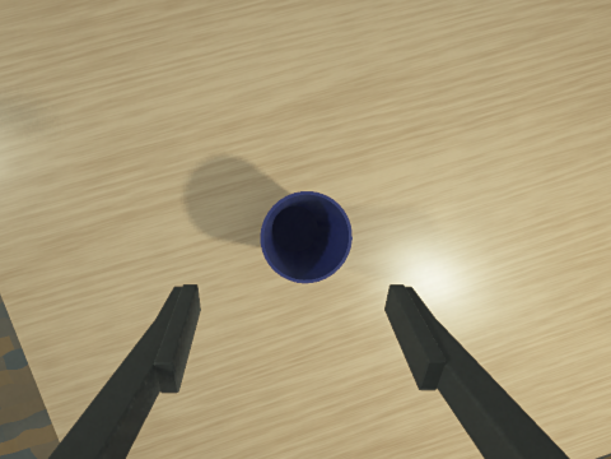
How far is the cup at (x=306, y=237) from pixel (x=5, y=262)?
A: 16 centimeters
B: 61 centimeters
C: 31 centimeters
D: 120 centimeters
C

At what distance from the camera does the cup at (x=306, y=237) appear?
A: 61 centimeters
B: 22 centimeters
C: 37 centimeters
C

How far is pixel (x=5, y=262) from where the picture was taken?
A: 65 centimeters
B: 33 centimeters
B

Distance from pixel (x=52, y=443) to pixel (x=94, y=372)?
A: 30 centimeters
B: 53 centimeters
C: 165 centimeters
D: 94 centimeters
D

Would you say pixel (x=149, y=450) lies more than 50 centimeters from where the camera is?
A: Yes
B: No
B

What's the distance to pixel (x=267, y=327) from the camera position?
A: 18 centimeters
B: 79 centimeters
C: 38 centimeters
C

